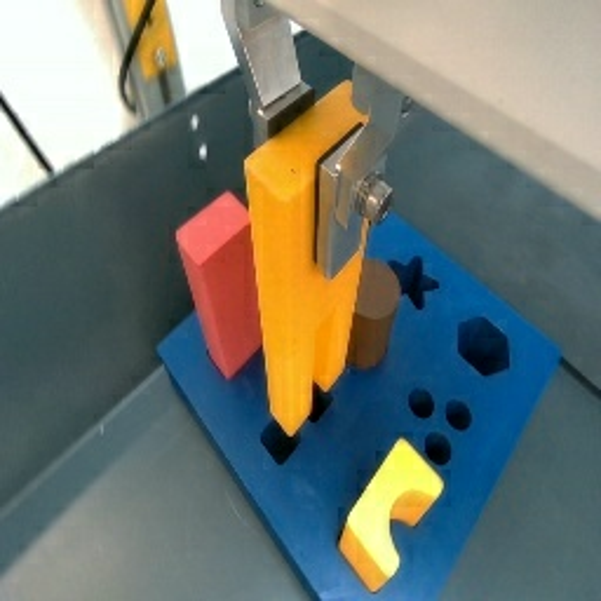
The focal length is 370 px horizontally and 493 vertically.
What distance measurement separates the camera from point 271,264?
0.14m

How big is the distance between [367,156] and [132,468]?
27.6cm

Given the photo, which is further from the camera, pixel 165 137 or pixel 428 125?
pixel 428 125

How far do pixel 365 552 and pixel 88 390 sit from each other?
0.24 m

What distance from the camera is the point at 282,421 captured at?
0.23 meters

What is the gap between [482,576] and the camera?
261 millimetres

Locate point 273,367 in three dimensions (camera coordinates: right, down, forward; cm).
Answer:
(-1.1, 2.6, 19.3)

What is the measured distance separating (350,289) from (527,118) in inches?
5.07

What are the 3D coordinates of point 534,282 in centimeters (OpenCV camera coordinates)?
(22.8, -1.2, 34.4)

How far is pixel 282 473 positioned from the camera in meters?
0.25

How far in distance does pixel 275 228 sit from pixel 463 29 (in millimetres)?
77

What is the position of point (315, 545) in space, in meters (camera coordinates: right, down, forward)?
(0.014, 0.115, 0.227)

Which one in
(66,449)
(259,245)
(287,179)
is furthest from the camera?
(66,449)

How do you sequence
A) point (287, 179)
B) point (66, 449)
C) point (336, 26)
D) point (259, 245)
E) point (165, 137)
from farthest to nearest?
point (66, 449) > point (165, 137) > point (259, 245) > point (287, 179) > point (336, 26)

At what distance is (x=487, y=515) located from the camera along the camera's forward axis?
280 millimetres

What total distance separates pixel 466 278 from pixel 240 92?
229mm

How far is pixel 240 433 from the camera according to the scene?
0.26m

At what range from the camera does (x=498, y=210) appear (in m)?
0.36

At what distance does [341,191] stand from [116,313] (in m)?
0.24

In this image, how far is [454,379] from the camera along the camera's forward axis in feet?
0.91

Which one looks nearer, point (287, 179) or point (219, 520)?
point (287, 179)

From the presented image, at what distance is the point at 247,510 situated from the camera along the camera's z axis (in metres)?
0.28

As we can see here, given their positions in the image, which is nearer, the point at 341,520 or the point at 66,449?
the point at 341,520
